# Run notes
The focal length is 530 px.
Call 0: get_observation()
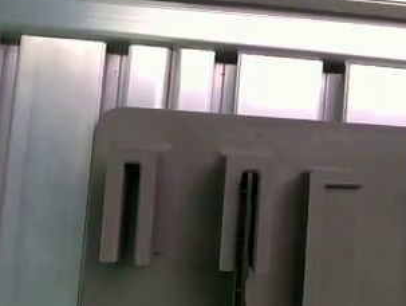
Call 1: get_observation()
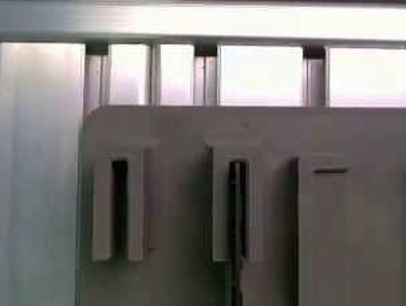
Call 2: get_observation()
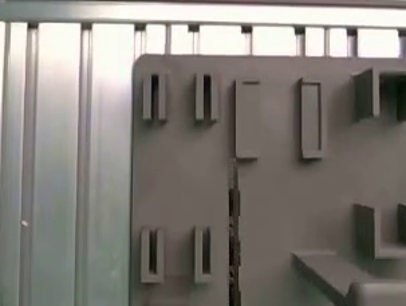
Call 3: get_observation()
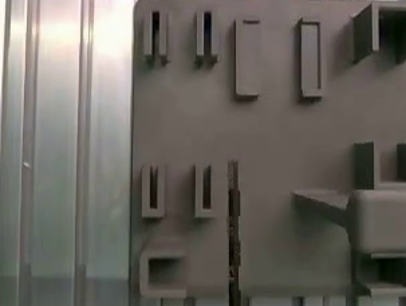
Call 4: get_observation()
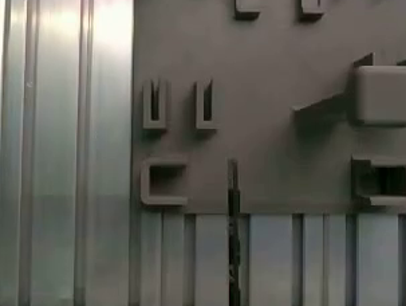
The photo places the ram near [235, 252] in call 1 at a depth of 16.4 cm.
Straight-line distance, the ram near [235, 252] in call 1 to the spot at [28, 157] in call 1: 8.1 cm.
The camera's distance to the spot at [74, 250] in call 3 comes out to 38.6 cm.
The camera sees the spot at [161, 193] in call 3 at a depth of 36.0 cm.
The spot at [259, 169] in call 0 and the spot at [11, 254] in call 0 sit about 9.3 cm from each other.
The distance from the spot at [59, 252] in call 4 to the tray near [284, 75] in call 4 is 20.7 cm.
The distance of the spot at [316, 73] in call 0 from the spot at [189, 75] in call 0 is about 4.6 cm.
